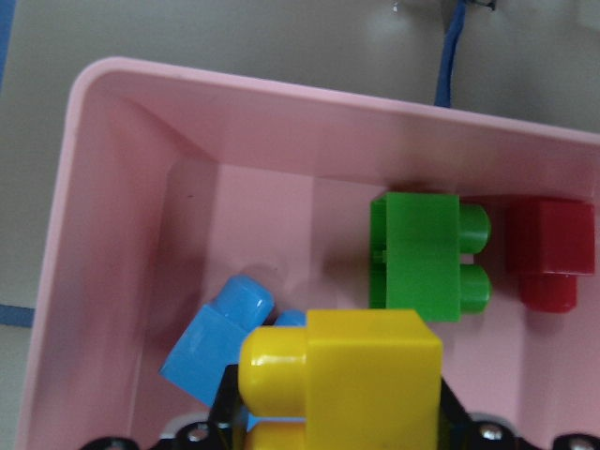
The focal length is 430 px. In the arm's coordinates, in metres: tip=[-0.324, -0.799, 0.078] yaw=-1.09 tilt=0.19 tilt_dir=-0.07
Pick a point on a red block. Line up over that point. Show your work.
Red block: at (550, 247)
Where the gripper would land: (336, 382)
Offset right in the image ≈ 0.120 m
Offset up in the image ≈ 0.048 m
Image right, in the arm's axes = (cos(yaw), sin(yaw)) = (cos(-1.09), sin(-1.09)) = (0.462, -0.887)
Image up, in the arm's axes = (-sin(yaw), cos(yaw)) = (0.887, 0.462)
Move = offset right × image right + offset up × image up = 0.120 × (0.462, -0.887) + 0.048 × (0.887, 0.462) = (0.098, -0.084) m
Goal = tip + move = (-0.324, -0.799) + (0.098, -0.084) = (-0.226, -0.883) m
Length of the move = √(0.098² + (-0.084)²) = 0.129 m
Already lined up (within 0.02 m)? 0.129 ≥ 0.02, so no
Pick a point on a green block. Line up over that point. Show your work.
Green block: at (422, 232)
Where the gripper would land: (336, 382)
Offset right in the image ≈ 0.049 m
Offset up in the image ≈ 0.057 m
Image right, in the arm's axes = (cos(yaw), sin(yaw)) = (cos(-1.09), sin(-1.09)) = (0.462, -0.887)
Image up, in the arm's axes = (-sin(yaw), cos(yaw)) = (0.887, 0.462)
Move = offset right × image right + offset up × image up = 0.049 × (0.462, -0.887) + 0.057 × (0.887, 0.462) = (0.073, -0.017) m
Goal = tip + move = (-0.324, -0.799) + (0.073, -0.017) = (-0.251, -0.816) m
Length of the move = √(0.073² + (-0.017)²) = 0.075 m
Already lined up (within 0.02 m)? 0.075 ≥ 0.02, so no
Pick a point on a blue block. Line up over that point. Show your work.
Blue block: at (209, 346)
Where the gripper would land: (336, 382)
Offset right in the image ≈ -0.050 m
Offset up in the image ≈ 0.005 m
Image right, in the arm's axes = (cos(yaw), sin(yaw)) = (cos(-1.09), sin(-1.09)) = (0.462, -0.887)
Image up, in the arm's axes = (-sin(yaw), cos(yaw)) = (0.887, 0.462)
Move = offset right × image right + offset up × image up = -0.050 × (0.462, -0.887) + 0.005 × (0.887, 0.462) = (-0.019, 0.047) m
Goal = tip + move = (-0.324, -0.799) + (-0.019, 0.047) = (-0.343, -0.752) m
Length of the move = √((-0.019)² + 0.047²) = 0.051 m
Already lined up (within 0.02 m)? 0.051 ≥ 0.02, so no
